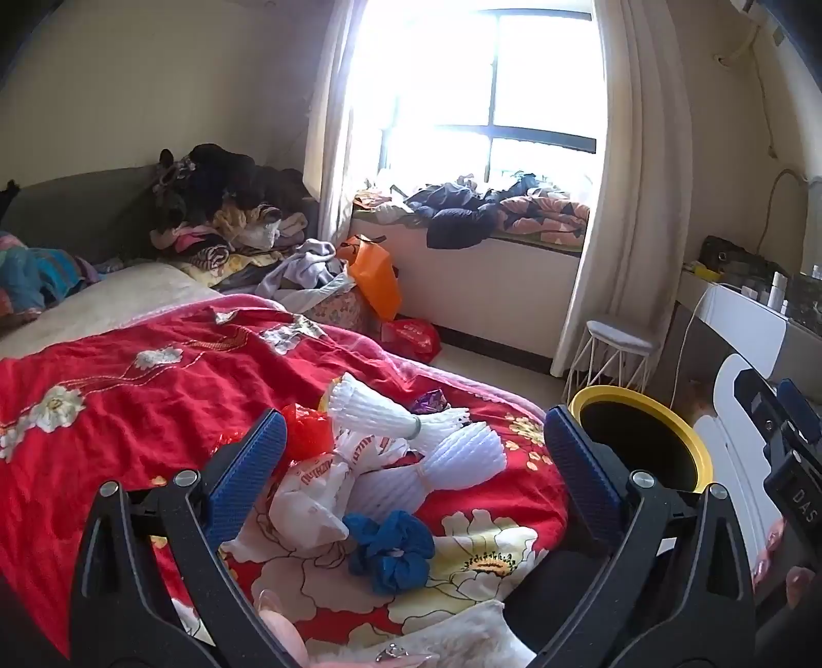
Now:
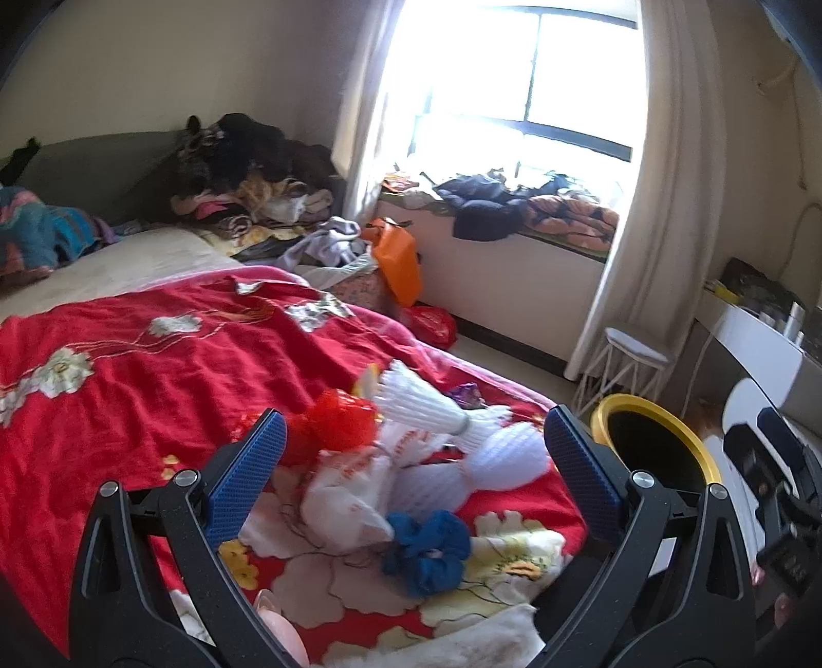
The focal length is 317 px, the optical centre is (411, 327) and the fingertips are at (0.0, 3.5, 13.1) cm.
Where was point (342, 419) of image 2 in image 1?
[300, 431]
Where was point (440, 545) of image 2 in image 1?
[401, 544]
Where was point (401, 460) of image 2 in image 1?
[359, 466]
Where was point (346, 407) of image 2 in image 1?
[302, 419]
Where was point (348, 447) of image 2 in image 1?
[308, 456]
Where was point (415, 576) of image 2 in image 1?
[378, 574]
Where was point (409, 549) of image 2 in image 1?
[369, 548]
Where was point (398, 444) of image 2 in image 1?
[355, 450]
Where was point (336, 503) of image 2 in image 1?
[297, 507]
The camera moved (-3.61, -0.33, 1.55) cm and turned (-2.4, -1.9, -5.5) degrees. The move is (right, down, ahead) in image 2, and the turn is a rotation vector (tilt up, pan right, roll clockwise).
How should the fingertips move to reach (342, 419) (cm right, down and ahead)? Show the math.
In image 1: (300, 431)
Lens distortion: too large to triangulate
Depth by eye: about 21.1 cm
Right of the camera: about -4.8 cm
Down from the camera: about 6.4 cm
Offset = (right, down, depth) - fingertips = (-4.8, 6.4, 21.1) - (0.0, 3.5, 13.1) = (-4.8, 2.9, 8.0) cm
Would closing now pinch that exact spot? no
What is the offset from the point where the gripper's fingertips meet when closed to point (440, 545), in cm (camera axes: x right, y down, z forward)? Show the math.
In image 1: (401, 544)
Lens distortion: too large to triangulate
Depth by eye: about 18.2 cm
Right of the camera: about 2.1 cm
Down from the camera: about 15.2 cm
Offset = (right, down, depth) - fingertips = (2.1, 15.2, 18.2) - (0.0, 3.5, 13.1) = (2.1, 11.7, 5.1) cm
Would closing now pinch that exact spot? no
